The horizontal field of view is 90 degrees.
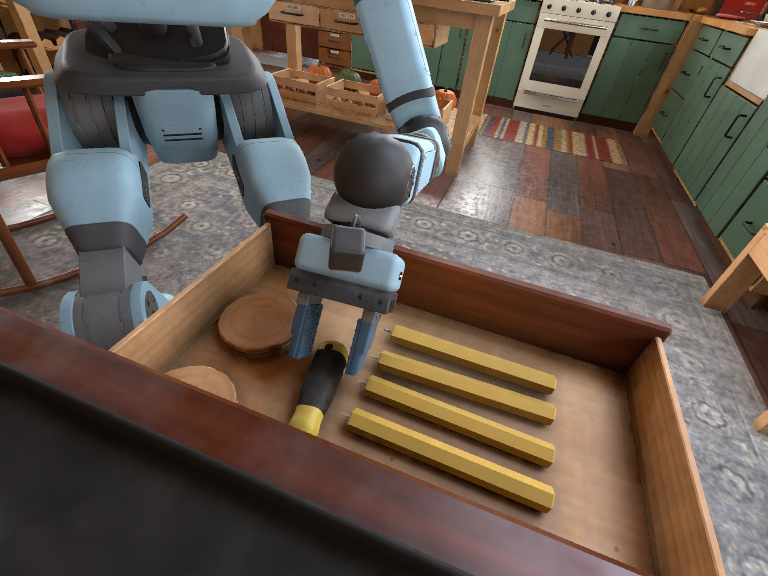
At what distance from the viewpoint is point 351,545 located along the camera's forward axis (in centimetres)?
19.1

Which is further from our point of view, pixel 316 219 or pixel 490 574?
pixel 316 219

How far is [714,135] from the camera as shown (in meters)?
2.25

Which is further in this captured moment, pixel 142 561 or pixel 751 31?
pixel 751 31

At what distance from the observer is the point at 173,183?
78.81 inches

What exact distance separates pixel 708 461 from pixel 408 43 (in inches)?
52.17

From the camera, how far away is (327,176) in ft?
7.38

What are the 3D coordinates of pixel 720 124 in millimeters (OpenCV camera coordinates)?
(1946, -946, 2225)

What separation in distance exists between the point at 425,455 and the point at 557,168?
2820mm

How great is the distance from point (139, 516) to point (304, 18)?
8.445ft

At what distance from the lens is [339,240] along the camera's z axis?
0.842 feet

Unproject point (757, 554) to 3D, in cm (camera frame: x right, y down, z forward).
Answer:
(88.4, 63.1, 91.0)

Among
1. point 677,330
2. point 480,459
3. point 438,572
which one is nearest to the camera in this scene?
point 438,572

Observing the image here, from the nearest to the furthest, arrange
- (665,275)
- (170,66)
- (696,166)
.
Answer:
(170,66) < (665,275) < (696,166)

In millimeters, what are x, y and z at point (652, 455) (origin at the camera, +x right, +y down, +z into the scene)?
(237, 148, 339)

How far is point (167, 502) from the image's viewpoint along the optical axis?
0.20 m

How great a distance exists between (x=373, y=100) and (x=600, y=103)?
235.1 cm

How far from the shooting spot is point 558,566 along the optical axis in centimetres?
19.7

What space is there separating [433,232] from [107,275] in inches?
56.58

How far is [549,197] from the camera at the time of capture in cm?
232.0

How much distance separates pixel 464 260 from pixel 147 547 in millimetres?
1627

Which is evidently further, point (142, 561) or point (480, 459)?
point (480, 459)

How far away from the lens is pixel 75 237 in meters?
0.65
